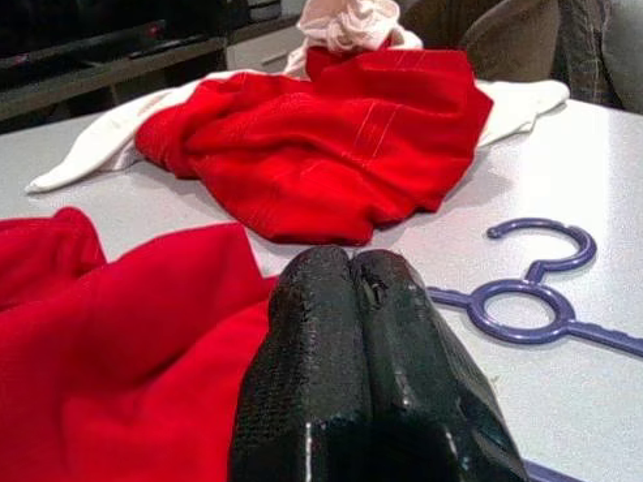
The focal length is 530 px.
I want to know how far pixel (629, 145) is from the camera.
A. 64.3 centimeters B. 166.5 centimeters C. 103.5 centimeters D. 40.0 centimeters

D. 40.0 centimeters

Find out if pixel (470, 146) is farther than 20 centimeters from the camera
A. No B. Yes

B. Yes

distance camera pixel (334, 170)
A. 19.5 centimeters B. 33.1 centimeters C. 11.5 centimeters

B. 33.1 centimeters

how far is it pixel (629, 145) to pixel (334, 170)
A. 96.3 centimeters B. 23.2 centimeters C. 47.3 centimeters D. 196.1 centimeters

B. 23.2 centimeters

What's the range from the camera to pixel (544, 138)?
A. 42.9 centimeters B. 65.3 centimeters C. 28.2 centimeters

A. 42.9 centimeters

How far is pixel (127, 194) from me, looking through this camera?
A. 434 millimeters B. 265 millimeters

A. 434 millimeters

